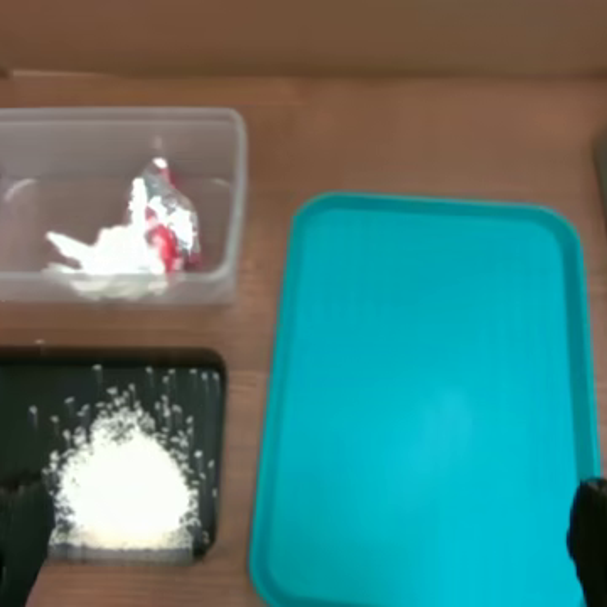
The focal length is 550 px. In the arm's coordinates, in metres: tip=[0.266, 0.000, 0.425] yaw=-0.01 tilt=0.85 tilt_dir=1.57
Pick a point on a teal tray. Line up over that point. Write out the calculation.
Teal tray: at (432, 444)
Going straight down, the gripper lands at: (316, 528)
Gap right in the image ≈ 0.108 m
Gap up in the image ≈ 0.075 m
Image right, in the arm's axes = (cos(yaw), sin(yaw)) = (cos(-0.01), sin(-0.01)) = (1.000, -0.010)
Image up, in the arm's axes = (-sin(yaw), cos(yaw)) = (0.010, 1.000)
Move = gap right × image right + gap up × image up = 0.108 × (1.000, -0.010) + 0.075 × (0.010, 1.000) = (0.109, 0.074) m
New position = tip + move = (0.266, 0.000) + (0.109, 0.074) = (0.375, 0.074) m
Length of the move = √(0.109² + 0.074²) = 0.132 m
Lined up to begin with (within 0.02 m)? 0.132 ≥ 0.02, so no
